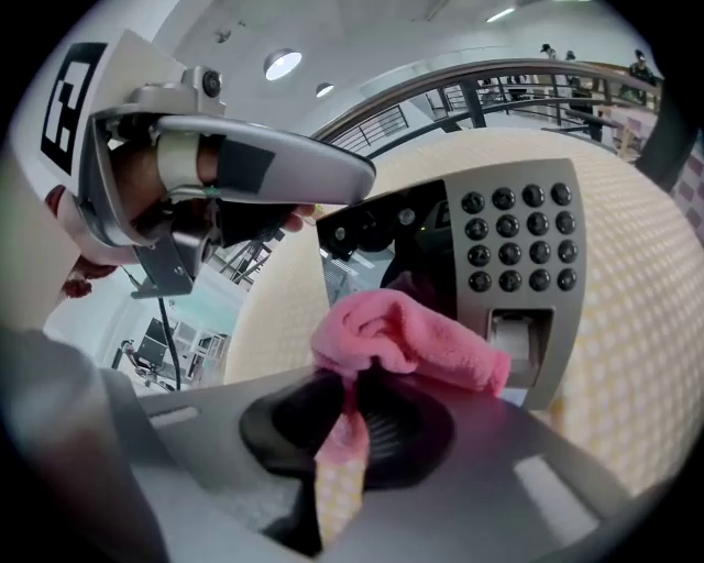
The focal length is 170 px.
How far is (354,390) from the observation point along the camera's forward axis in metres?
0.08

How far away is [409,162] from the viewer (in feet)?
1.31

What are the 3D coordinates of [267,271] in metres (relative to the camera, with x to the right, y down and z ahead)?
(-0.307, -0.023, 0.556)

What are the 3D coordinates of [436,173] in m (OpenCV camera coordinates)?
(0.169, -0.214, 0.288)

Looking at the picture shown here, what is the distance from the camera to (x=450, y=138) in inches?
14.99

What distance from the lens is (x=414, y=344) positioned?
2.67 inches

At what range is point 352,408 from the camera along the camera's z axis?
3.27 inches

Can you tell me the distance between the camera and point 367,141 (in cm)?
512.9

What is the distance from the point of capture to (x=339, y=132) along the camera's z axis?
656mm

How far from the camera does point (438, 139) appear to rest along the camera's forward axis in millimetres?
417

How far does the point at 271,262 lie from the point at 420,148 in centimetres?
65.4
